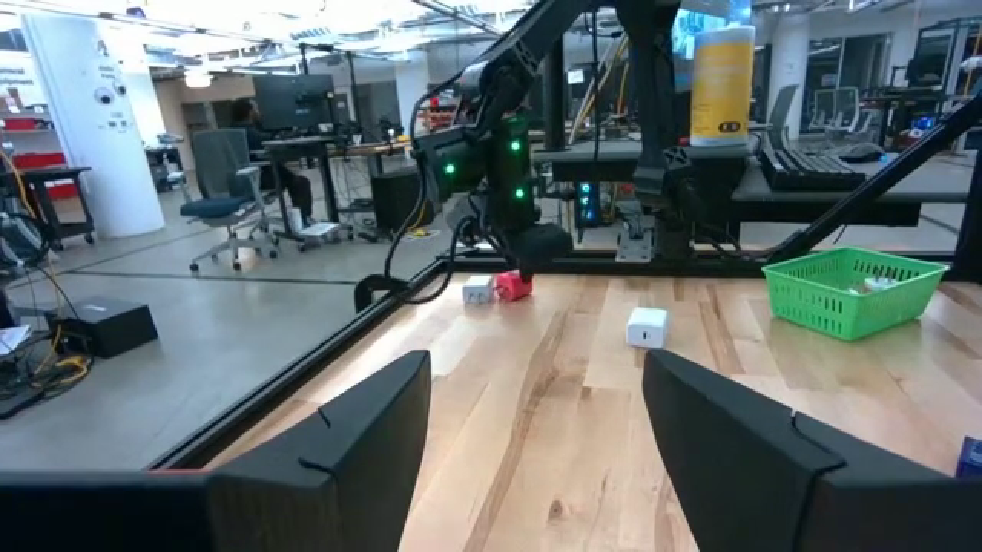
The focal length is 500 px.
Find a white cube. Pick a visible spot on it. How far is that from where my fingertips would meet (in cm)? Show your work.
Where the fingertips would meet: at (541, 367), depth ≈ 11.0 cm
White cube: at (649, 319), depth ≈ 52.2 cm
Ahead = object depth − fingertip depth = 52.2 − 11.0 = 41.2 cm
Right of the fingertips ≈ 15.2 cm
Down from the fingertips ≈ 2.2 cm
Total distance = √(ahead² + right² + down²) = √(41.2² + 15.2² + 2.2²) = 44.0 cm
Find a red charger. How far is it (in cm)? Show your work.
Position in the image: (513, 289)
Edges: (496, 289), (532, 281)
Span in pixels = √((532 − 496)² + (289 − 281)²) = 37 px
Physical span ≈ 5.1 cm
Depth = focal length × physical span / span in pixels = 500 × 5.1 / 37 = 68.9 cm
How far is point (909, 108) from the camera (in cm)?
360.8
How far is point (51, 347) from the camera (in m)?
2.746
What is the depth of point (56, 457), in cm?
183.3
